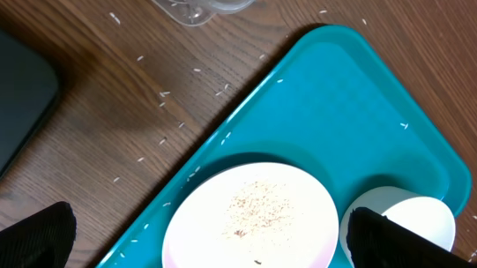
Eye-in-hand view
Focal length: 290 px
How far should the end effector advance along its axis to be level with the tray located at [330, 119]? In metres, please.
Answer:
0.195 m
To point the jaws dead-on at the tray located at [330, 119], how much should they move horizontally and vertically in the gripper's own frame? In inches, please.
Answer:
right: 4.8 in and down: 2.4 in
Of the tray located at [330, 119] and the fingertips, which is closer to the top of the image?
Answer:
the tray located at [330, 119]
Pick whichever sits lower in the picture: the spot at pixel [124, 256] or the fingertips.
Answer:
the spot at pixel [124, 256]
